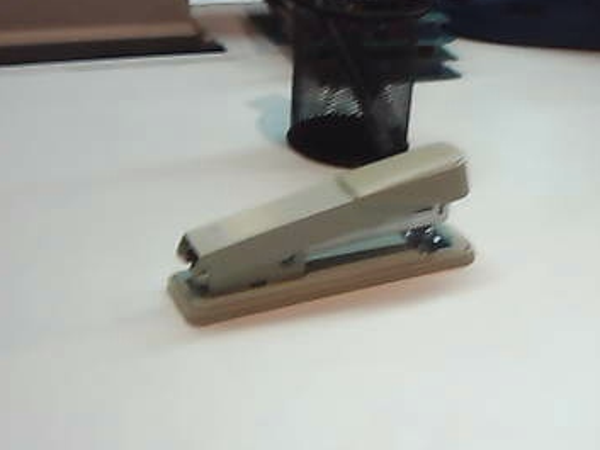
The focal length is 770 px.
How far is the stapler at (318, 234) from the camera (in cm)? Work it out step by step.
Real span ≈ 5.1 cm
Opposite edges: (308, 189), (332, 293)
Span in pixels = sqrt((332 - 308)^2 + (293 - 189)^2) = 107 px
Distance from the camera = focal length * real span / span in pixels = 770 * 5.1 / 107 = 36.7 cm
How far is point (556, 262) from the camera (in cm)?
42.8
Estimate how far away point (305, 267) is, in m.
0.38
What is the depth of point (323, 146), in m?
0.50
